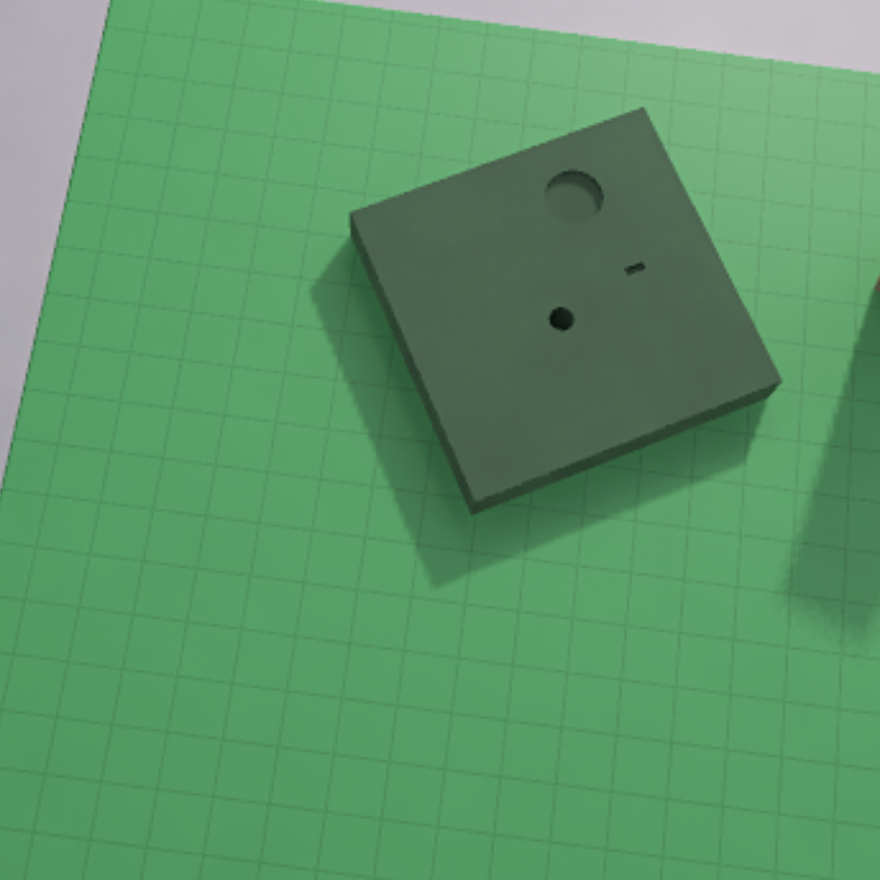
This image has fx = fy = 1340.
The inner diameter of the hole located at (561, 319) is 13 millimeters.
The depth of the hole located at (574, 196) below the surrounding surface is 5 millimeters.
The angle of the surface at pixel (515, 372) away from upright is 90 deg.
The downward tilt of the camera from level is 73 deg.
